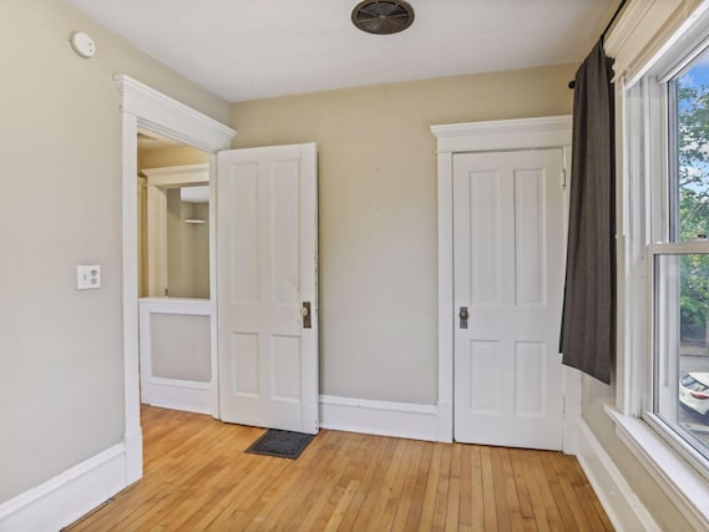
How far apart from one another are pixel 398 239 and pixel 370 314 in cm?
57

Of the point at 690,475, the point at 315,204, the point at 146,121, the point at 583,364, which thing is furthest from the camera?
the point at 315,204

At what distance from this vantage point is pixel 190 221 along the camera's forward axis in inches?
154

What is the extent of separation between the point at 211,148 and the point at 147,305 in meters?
1.53

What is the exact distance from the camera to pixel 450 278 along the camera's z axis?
2.52m

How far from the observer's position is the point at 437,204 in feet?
8.33

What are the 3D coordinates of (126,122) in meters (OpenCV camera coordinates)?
(-1.24, -0.78, 2.13)

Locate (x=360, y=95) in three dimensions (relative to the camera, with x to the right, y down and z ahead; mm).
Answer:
(48, -1217, 2717)

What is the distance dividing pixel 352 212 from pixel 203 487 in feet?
6.21

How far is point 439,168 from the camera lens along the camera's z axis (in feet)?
8.26

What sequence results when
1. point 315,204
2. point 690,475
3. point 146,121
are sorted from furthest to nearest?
point 315,204, point 146,121, point 690,475

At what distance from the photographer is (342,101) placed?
276 cm

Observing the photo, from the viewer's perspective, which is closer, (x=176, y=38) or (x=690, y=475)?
(x=690, y=475)

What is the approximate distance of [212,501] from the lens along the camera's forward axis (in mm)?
1993

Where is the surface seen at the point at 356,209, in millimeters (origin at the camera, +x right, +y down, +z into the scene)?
(22, -401, 2730)

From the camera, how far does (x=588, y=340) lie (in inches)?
73.8

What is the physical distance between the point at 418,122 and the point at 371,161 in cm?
41

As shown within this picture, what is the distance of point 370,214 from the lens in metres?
2.70

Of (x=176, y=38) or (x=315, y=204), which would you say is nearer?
(x=176, y=38)

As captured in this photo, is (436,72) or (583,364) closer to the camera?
(583,364)

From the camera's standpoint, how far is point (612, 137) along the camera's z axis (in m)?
1.77

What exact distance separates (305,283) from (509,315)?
4.55 ft

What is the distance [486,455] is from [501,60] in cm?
247
